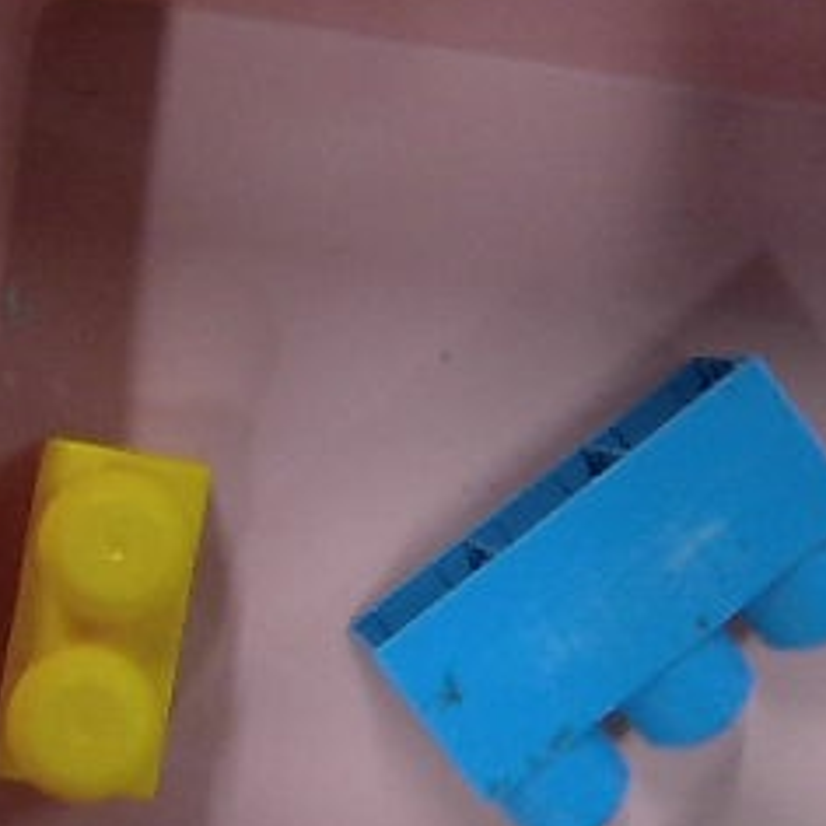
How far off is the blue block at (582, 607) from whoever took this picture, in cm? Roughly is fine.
Approx. 31 centimetres.
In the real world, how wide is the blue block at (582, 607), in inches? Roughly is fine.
Approx. 2 inches.
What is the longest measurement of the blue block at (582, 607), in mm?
Approx. 93 millimetres.
